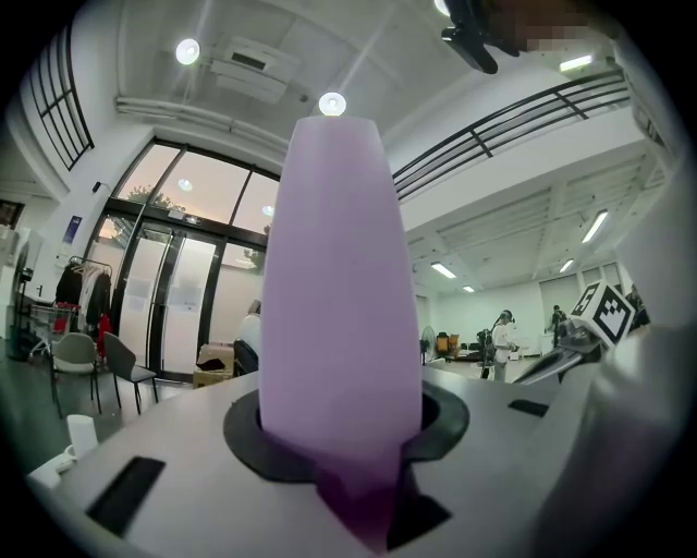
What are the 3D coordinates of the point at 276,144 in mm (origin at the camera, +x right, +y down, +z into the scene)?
(-1530, -3077, 2991)

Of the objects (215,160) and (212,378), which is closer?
(212,378)

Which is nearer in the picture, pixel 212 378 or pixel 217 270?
pixel 212 378

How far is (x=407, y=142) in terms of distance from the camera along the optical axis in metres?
2.751

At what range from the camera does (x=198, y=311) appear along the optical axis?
2.141 metres

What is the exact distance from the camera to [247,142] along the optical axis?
9.214 feet

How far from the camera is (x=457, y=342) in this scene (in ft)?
17.083

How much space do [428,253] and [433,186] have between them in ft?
4.966

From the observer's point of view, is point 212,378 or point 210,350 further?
point 210,350

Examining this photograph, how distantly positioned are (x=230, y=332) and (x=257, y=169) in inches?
144.38

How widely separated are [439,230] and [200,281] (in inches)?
160.03

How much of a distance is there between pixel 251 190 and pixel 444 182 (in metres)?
3.695

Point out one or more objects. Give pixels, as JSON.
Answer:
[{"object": "folder", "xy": [340, 273]}]

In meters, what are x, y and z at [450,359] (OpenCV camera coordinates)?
(4.024, 3.027, 5.166)

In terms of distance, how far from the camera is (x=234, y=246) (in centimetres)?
273.5

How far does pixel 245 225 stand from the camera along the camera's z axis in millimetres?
2933

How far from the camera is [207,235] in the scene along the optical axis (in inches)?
95.48

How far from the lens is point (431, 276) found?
179.55 inches
